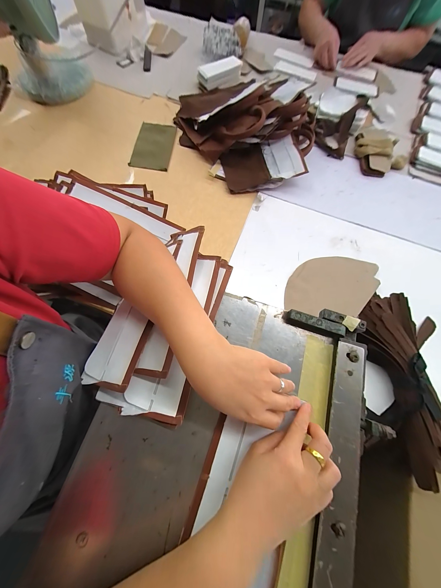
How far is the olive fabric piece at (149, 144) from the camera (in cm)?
56.3
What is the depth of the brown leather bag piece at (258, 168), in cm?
53.9
